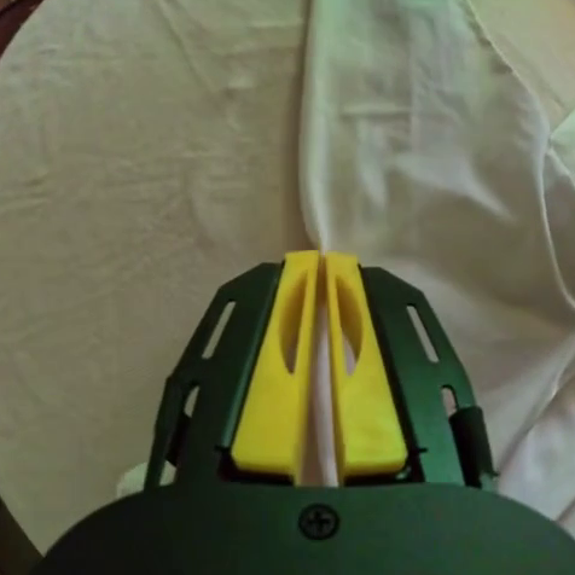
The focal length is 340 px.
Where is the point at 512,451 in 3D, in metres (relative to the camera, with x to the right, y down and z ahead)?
(0.121, 0.094, 0.149)

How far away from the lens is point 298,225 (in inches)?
6.89

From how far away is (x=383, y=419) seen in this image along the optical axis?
0.068 metres

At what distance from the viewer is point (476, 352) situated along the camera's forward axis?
6.52 inches

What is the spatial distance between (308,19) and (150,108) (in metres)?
0.133

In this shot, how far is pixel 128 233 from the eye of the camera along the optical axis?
17.2 centimetres

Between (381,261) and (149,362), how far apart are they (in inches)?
5.09

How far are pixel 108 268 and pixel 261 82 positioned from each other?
144 millimetres

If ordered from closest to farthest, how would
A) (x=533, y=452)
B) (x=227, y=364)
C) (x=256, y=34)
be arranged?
(x=227, y=364), (x=533, y=452), (x=256, y=34)

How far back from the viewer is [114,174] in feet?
0.580

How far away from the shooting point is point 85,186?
0.175 metres

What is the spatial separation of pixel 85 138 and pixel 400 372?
218mm

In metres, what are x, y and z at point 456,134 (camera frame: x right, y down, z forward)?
(0.109, -0.099, 0.189)

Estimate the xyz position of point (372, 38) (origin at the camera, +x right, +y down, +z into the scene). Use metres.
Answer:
(0.059, -0.182, 0.200)

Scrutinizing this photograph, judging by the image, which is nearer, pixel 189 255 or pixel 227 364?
pixel 227 364

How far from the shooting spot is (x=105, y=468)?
5.99 inches

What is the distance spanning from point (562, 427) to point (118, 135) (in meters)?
0.323

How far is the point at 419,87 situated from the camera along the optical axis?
0.194m

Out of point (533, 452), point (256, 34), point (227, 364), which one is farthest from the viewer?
point (256, 34)

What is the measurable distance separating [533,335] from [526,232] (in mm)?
58

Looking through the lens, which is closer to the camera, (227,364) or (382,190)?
(227,364)

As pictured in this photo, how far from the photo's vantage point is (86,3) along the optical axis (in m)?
0.201
